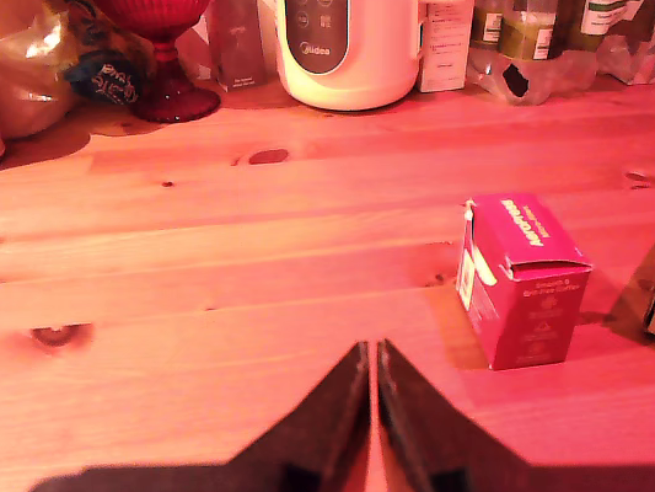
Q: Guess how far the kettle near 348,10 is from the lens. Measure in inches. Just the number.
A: 21.4
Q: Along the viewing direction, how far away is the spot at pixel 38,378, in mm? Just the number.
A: 325
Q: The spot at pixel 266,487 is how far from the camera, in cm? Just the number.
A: 5.5
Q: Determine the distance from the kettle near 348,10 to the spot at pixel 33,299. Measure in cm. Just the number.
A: 38.0
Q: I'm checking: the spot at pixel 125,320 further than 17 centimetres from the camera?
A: yep
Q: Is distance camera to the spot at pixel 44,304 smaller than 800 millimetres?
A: yep
